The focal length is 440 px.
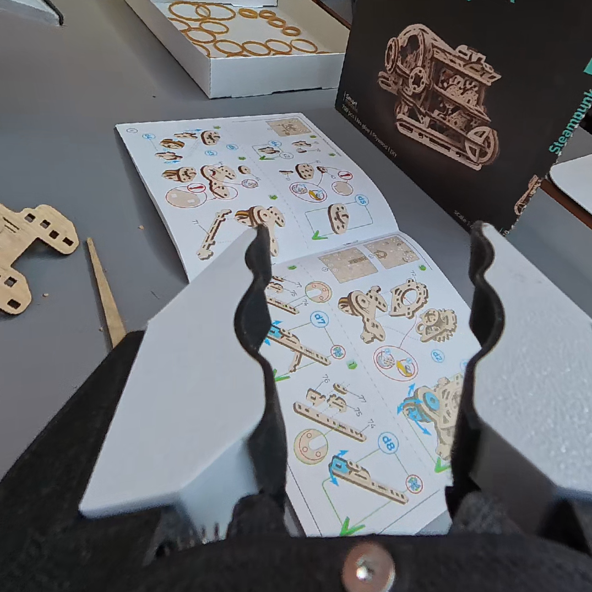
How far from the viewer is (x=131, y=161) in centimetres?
30.4

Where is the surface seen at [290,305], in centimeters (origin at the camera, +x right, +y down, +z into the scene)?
(0.1, 0.3, 23.8)

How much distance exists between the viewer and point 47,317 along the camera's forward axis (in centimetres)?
22.7

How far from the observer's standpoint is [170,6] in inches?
18.07

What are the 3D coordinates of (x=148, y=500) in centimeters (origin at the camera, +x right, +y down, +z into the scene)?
(-1.9, 2.8, 6.8)

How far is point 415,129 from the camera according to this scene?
31.3 centimetres

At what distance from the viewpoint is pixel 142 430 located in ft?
0.256

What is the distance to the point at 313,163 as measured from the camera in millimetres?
315

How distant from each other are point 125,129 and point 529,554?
0.335m

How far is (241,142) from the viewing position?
0.327 meters

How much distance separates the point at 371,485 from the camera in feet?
0.632

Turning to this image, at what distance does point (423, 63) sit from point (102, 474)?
30.6 cm

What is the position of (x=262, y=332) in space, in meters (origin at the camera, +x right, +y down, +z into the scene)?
(-0.006, 0.008, 0.115)

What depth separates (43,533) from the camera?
0.067 metres
